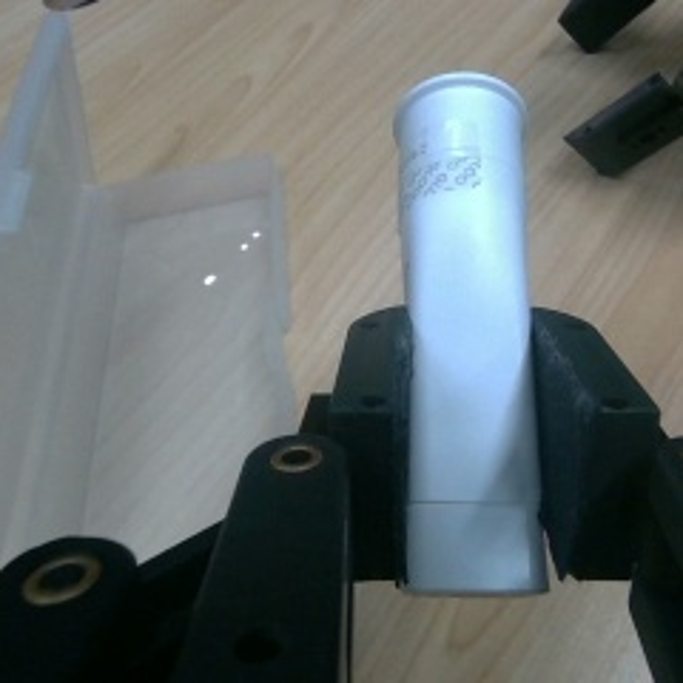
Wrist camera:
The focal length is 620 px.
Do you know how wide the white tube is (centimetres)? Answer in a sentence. To grasp the white tube, the gripper must open about 1.9 cm.
